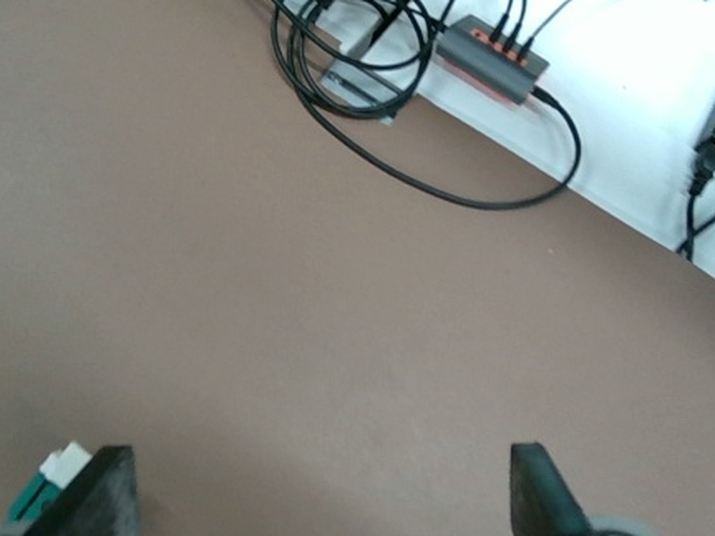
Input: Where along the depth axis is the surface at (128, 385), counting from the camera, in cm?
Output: 49.6
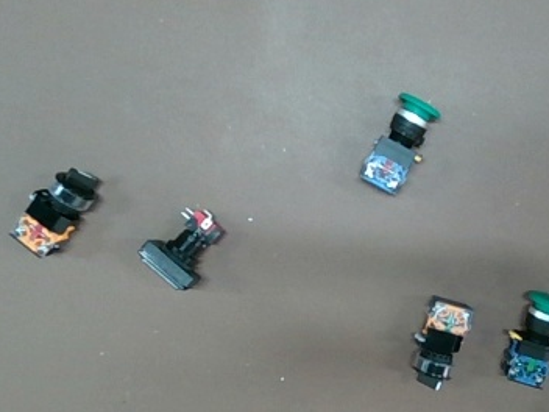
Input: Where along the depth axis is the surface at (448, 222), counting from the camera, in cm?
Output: 50.7
